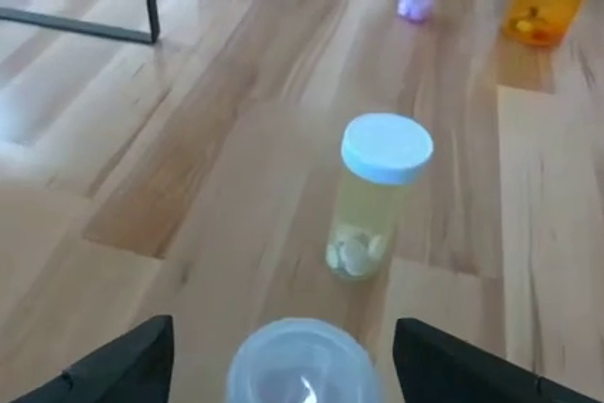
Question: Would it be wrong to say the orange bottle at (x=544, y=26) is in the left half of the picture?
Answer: yes

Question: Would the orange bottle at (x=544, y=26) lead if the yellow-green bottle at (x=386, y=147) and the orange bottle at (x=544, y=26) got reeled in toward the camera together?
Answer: no

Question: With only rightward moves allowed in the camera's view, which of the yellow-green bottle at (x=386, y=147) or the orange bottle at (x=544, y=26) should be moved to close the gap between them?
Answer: the yellow-green bottle

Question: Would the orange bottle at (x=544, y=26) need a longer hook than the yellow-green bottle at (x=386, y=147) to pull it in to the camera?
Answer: yes

